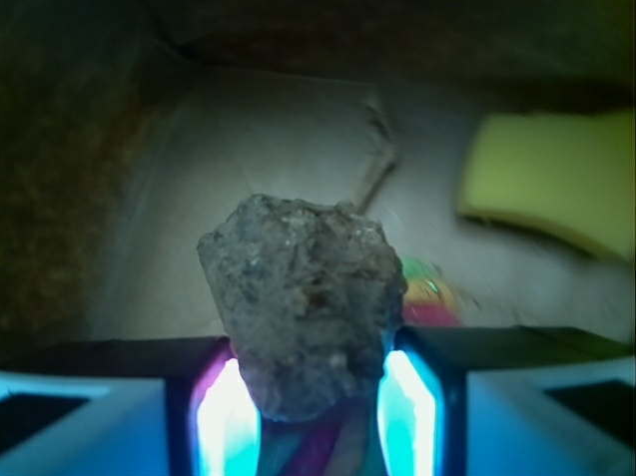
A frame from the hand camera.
Need depth of pixel column 171, row 99 from the camera. (Unit: centimeters) Tell me briefly.
About 15.3 centimetres from the camera.
distance from camera to pixel column 150, row 319? (Unit: centimeters) Tell me briefly.
I'd estimate 13.9 centimetres.
depth of pixel column 68, row 33
(Unit: centimeters) Tell me briefly.
About 10.4 centimetres from the camera.
